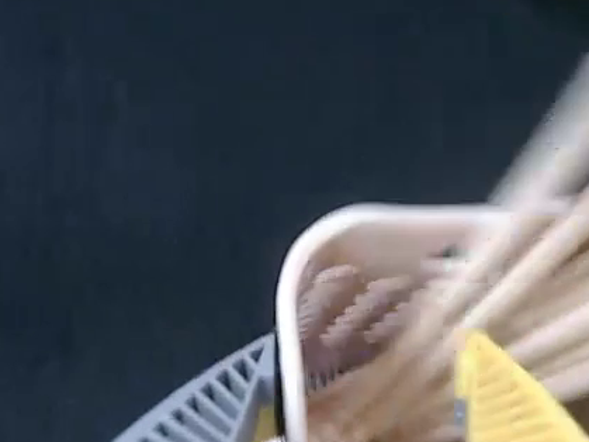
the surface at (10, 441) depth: 25.8 centimetres.
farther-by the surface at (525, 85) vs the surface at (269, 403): 19.7 centimetres.
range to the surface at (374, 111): 31.4 centimetres.
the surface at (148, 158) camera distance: 30.2 centimetres.
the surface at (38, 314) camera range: 27.6 centimetres.
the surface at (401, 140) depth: 30.9 centimetres.
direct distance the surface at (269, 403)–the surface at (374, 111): 21.5 centimetres.
